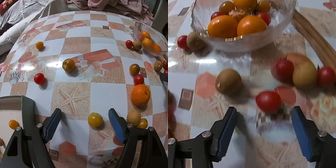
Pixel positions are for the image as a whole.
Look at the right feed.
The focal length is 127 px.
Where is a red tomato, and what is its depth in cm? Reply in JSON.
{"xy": [268, 101], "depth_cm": 11.1}
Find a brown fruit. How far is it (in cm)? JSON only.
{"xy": [228, 81], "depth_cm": 11.2}
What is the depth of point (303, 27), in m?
0.150
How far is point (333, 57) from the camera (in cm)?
13.3
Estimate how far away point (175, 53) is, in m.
0.151
